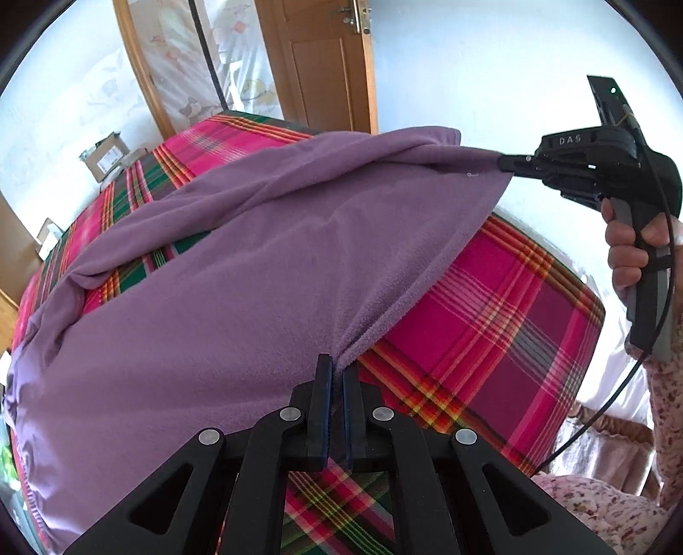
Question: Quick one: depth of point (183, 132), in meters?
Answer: 0.432

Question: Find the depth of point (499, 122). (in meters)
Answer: 0.739

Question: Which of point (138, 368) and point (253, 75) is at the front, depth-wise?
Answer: point (138, 368)

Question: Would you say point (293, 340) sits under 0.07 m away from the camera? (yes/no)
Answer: no

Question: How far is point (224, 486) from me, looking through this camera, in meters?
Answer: 0.055

